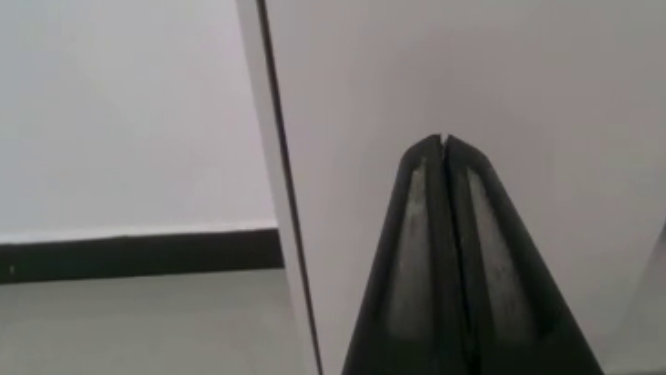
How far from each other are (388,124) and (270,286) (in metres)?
0.567

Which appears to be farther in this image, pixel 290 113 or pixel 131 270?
pixel 131 270

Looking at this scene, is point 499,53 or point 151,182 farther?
point 151,182

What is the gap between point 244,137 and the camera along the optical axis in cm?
71.8

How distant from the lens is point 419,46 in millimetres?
290

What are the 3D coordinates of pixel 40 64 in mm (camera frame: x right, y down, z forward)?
(-303, -129, 659)

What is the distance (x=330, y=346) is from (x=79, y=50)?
0.413 metres

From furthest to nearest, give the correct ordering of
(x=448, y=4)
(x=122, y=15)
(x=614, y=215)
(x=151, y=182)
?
(x=151, y=182) > (x=122, y=15) > (x=614, y=215) > (x=448, y=4)

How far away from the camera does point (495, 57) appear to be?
29.6 centimetres

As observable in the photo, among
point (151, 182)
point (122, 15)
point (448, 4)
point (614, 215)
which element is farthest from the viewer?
point (151, 182)

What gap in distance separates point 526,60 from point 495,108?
0.032 m

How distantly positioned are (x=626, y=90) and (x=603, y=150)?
0.044 meters

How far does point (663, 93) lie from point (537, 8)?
10.2 cm

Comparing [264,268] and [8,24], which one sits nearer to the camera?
[8,24]

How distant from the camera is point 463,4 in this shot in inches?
10.86

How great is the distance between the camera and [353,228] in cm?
37.5

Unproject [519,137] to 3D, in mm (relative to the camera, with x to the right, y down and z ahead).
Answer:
(108, -29, 334)

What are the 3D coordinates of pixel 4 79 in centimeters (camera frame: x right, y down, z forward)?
(-34.6, -11.6, 67.2)

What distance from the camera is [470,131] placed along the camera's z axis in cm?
32.8

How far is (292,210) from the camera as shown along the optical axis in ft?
1.179

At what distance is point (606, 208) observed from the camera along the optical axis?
0.380 meters

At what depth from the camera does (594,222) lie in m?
0.390

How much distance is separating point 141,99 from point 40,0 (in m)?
0.133
